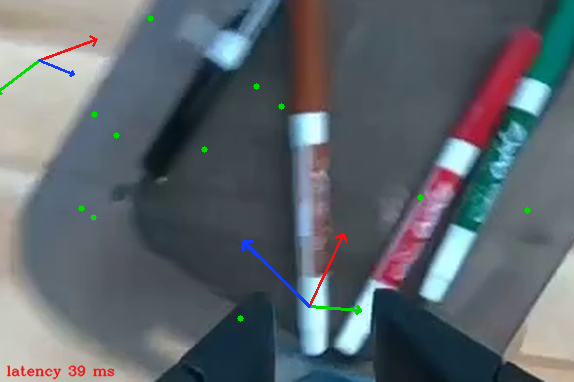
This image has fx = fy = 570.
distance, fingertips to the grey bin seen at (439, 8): 0.150m
